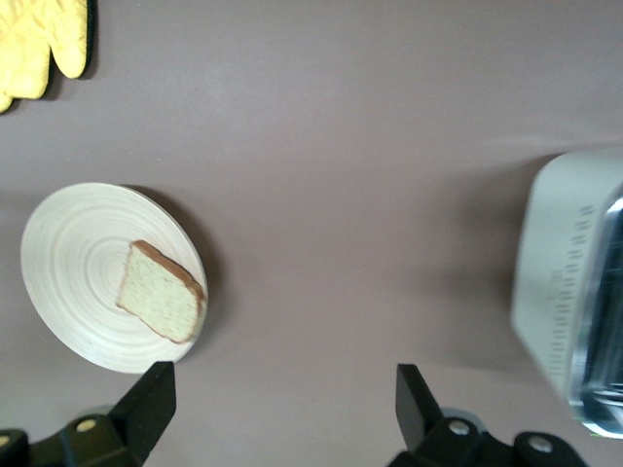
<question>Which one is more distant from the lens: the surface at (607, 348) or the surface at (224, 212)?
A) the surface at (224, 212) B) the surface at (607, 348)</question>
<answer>A</answer>
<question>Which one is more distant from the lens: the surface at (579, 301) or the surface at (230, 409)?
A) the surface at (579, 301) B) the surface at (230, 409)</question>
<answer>B</answer>
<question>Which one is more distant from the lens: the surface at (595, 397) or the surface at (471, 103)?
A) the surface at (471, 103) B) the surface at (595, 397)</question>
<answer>A</answer>
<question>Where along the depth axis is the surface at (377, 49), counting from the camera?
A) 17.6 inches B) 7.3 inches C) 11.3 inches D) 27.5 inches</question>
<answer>A</answer>
